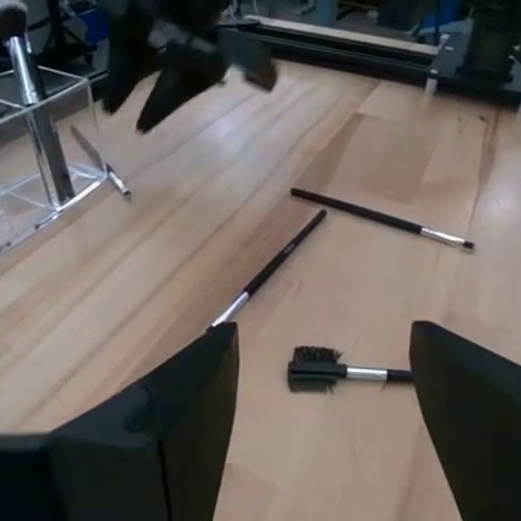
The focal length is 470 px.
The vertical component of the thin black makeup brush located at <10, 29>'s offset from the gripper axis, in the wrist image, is 3.9 inches up.
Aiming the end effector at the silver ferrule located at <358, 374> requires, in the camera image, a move down.
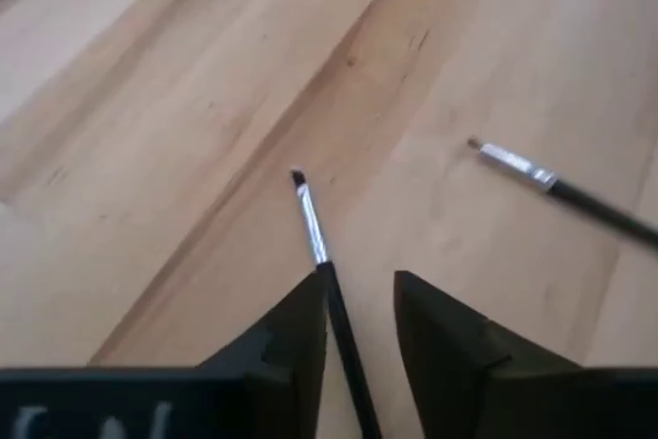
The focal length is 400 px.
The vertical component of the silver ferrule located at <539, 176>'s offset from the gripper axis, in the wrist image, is 0.7 inches up.
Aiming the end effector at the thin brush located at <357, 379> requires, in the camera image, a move down.
